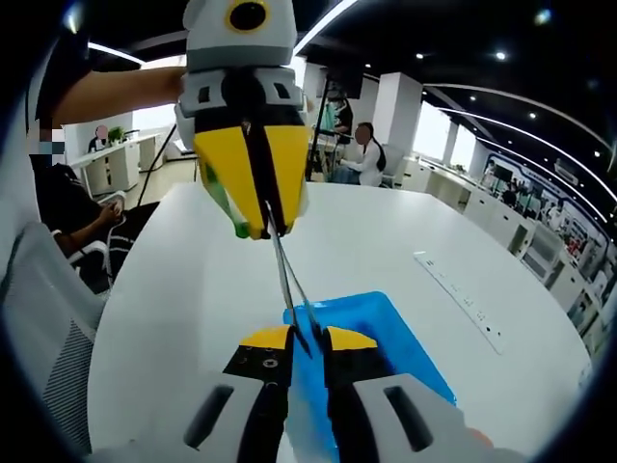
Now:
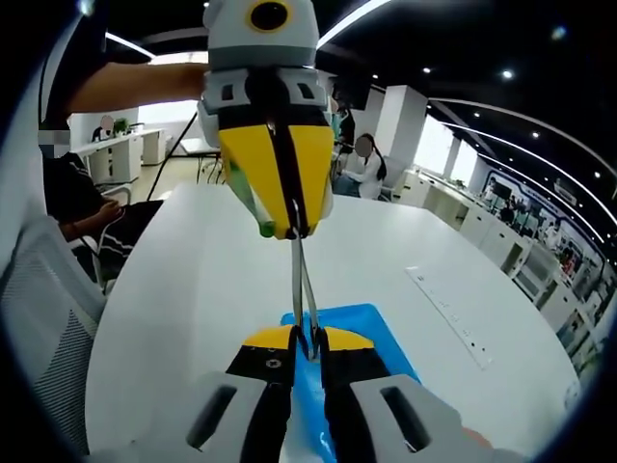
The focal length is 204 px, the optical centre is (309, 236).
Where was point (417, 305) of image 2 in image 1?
[428, 290]
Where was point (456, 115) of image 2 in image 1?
[452, 100]
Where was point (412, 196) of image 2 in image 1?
[413, 183]
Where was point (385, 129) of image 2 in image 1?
[381, 118]
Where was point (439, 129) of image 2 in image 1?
[436, 115]
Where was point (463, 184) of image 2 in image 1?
[463, 169]
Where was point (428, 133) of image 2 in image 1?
[425, 119]
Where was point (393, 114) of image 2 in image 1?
[389, 102]
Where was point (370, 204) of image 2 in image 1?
[372, 191]
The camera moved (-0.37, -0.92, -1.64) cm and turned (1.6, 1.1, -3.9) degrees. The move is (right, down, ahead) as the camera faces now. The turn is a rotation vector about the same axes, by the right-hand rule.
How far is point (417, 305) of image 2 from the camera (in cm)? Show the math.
In image 1: (428, 290)
Lens distortion: too large to triangulate
Estimated depth ~ 33.2 cm
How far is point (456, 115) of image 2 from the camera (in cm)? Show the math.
In image 1: (452, 100)
Lens distortion: too large to triangulate
Estimated depth ~ 319.1 cm
